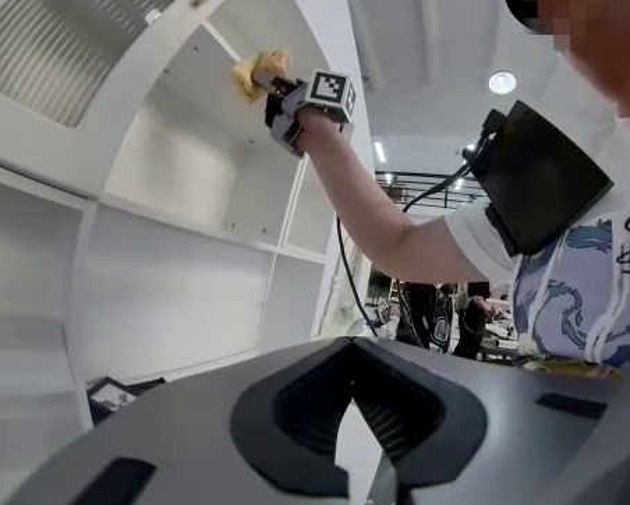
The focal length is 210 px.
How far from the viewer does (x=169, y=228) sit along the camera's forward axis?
524mm

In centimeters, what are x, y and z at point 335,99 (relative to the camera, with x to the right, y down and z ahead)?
(2.5, -25.0, 29.4)

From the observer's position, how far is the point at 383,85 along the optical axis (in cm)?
374.8

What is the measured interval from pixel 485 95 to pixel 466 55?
1.02 metres

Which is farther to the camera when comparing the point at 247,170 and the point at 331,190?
the point at 247,170

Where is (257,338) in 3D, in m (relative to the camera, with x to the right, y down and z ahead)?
(-0.253, 0.368, 0.890)

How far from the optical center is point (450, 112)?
355.2 centimetres

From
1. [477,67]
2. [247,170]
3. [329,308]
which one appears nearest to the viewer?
[247,170]

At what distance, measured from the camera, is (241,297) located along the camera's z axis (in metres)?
0.80

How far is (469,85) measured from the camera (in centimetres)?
286.1

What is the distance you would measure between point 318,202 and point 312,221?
3.10 inches

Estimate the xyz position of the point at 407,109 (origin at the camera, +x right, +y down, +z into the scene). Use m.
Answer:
(2.092, -3.390, 3.987)

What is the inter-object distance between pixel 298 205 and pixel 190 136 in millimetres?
486

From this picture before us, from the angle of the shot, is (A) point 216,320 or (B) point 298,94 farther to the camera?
(A) point 216,320

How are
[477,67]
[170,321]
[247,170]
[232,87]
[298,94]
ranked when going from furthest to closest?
[477,67], [247,170], [170,321], [232,87], [298,94]

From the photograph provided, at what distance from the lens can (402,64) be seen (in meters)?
3.16

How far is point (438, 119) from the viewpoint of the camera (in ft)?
12.57

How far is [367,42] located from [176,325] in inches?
207.66

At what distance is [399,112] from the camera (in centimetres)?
413.8

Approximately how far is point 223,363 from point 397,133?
19.138ft

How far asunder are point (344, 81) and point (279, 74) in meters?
0.14

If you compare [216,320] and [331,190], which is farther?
[216,320]

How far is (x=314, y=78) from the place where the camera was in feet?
0.94
